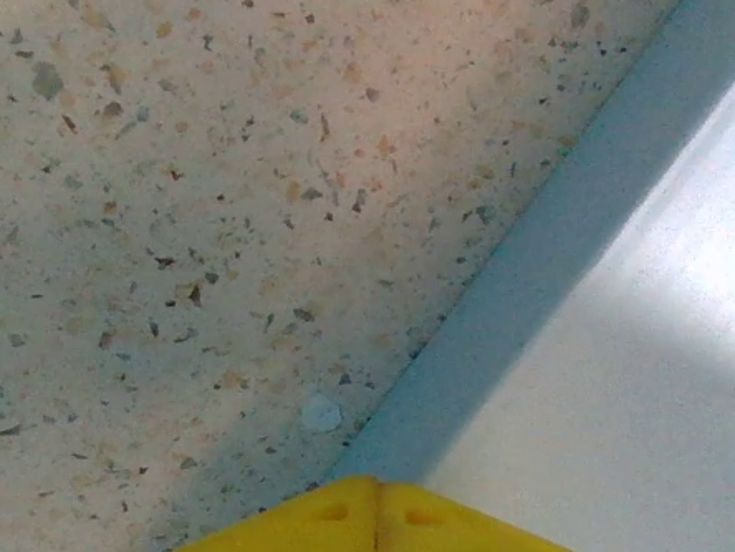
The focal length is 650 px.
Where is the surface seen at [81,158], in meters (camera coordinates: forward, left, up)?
(0.099, 0.044, 0.018)

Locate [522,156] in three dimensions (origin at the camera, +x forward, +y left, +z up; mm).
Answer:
(113, -27, 21)

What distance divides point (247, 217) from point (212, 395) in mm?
33

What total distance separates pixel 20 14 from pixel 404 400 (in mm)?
86

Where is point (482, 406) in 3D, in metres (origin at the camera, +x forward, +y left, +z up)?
(0.105, -0.019, -0.021)

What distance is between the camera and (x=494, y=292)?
0.371ft

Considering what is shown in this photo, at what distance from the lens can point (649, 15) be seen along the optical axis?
0.110m

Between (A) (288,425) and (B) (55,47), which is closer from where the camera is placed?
(B) (55,47)

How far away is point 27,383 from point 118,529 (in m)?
0.033

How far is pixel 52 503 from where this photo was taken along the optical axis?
115 mm

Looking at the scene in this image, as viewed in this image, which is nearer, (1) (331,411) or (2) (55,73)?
(2) (55,73)

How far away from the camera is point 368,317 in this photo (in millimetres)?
116

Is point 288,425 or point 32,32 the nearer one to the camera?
point 32,32

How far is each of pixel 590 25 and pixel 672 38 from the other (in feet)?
0.046

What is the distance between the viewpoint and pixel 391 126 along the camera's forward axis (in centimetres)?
10.7

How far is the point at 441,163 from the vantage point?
0.363 ft

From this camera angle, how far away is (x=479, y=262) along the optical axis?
4.62 inches

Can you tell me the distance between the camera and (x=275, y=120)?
0.103 metres

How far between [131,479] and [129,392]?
1.8cm

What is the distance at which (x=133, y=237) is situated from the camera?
10.4 centimetres
